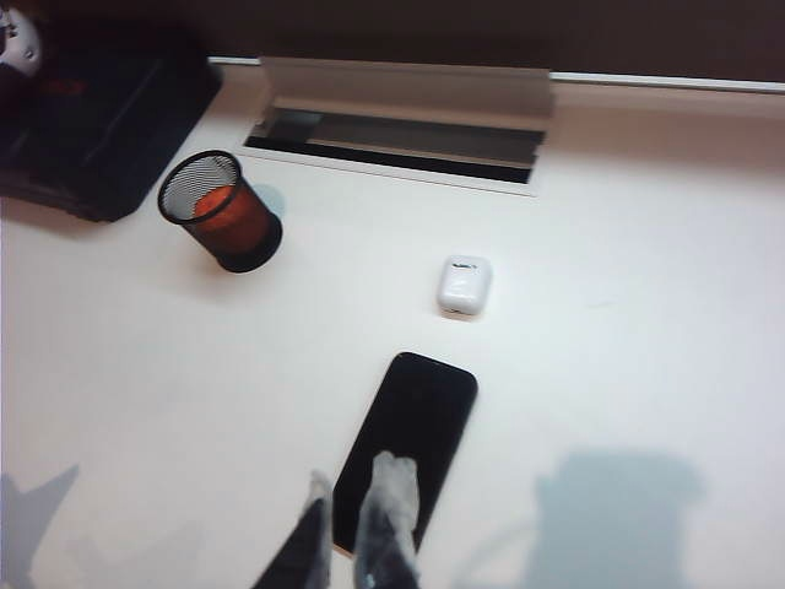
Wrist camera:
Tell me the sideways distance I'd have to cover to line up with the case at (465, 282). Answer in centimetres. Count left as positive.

-6.1

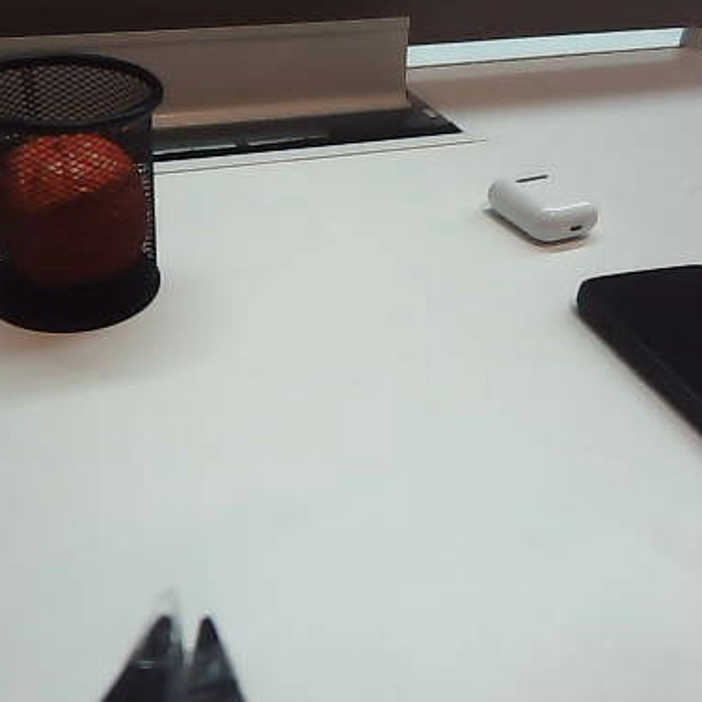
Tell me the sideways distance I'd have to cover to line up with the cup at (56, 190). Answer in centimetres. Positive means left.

7.8

